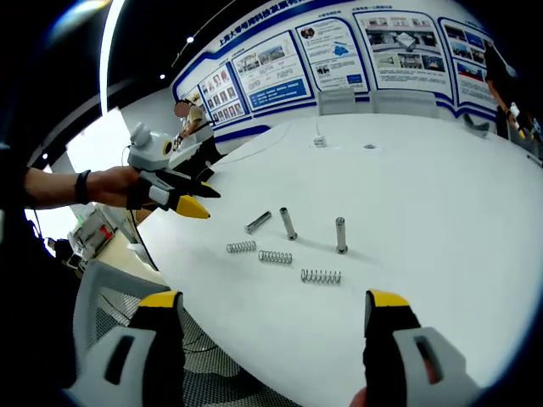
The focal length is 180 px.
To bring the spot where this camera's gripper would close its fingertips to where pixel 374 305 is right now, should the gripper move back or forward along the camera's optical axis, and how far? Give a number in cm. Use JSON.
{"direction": "back", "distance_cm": 4.2}

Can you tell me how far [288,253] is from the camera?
0.867 ft

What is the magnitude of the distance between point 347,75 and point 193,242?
2.236 m

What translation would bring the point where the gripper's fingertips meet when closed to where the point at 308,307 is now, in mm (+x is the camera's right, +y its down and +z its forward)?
(36, 54, 62)

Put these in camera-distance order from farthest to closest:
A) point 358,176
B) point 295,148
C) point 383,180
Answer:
1. point 295,148
2. point 358,176
3. point 383,180

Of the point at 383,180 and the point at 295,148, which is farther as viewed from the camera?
the point at 295,148

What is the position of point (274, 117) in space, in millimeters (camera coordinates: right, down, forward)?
(-9, -1442, 2525)

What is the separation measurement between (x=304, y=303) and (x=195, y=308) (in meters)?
0.166

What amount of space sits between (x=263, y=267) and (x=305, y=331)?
119 mm

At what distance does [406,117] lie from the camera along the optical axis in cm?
66.6

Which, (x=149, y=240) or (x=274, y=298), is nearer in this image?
(x=274, y=298)

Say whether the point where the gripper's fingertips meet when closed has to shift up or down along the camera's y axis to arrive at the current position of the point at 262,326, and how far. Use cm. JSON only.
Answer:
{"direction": "down", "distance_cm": 8.0}

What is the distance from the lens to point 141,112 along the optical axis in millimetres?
2949

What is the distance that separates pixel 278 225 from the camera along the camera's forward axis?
32.5cm

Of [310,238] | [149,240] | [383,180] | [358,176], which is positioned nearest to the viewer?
[310,238]

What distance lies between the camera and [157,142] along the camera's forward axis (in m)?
0.221

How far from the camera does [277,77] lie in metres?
2.008

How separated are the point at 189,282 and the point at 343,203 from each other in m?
0.314

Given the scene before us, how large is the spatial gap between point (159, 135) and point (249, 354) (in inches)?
13.05

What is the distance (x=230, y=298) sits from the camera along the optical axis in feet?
0.750

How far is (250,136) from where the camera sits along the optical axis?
10.139 feet

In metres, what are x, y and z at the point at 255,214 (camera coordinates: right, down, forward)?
(-0.041, 0.009, 0.377)

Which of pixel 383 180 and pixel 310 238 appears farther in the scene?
pixel 383 180

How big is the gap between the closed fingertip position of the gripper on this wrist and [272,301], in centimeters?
10.1

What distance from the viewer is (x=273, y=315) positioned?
0.191 metres

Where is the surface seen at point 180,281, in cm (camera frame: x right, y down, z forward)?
(-17.6, 13.4, 28.0)

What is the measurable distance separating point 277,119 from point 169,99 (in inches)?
131.33
